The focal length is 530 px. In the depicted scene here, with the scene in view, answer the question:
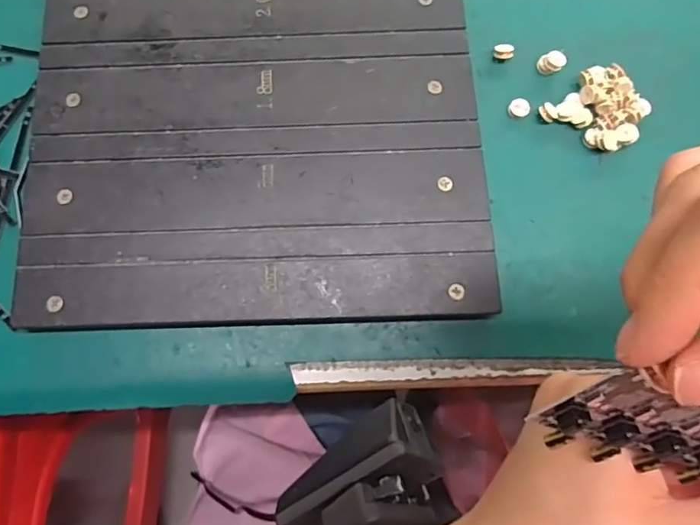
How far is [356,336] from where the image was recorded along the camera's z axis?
266 mm

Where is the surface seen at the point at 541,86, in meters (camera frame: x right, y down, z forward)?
(0.104, -0.098, 0.296)

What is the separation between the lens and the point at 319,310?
251mm

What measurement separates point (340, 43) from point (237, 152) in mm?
81

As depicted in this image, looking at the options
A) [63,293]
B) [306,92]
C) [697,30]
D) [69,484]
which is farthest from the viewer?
[69,484]

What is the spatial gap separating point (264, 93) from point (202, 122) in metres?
0.035

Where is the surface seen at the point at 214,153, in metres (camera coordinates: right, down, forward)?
(-0.069, -0.056, 0.260)

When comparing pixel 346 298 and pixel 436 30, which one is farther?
pixel 436 30

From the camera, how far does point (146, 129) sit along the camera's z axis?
0.260 meters

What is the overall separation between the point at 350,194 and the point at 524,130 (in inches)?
4.10

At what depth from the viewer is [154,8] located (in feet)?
0.882

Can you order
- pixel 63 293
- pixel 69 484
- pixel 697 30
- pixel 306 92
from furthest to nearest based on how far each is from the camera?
pixel 69 484, pixel 697 30, pixel 306 92, pixel 63 293

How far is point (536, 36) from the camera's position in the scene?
0.302 m

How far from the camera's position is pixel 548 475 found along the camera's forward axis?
0.590ft

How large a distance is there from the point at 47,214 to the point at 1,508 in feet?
1.253

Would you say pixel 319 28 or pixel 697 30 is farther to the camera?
pixel 697 30

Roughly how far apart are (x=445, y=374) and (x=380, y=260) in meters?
0.063

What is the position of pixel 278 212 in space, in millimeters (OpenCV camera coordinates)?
(-36, -25, 257)

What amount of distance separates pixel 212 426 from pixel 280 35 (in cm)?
33.3

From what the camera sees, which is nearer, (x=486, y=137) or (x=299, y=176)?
(x=299, y=176)

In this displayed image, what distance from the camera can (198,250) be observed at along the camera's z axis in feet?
0.824

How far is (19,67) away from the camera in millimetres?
274

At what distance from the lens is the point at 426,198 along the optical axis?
0.865 ft
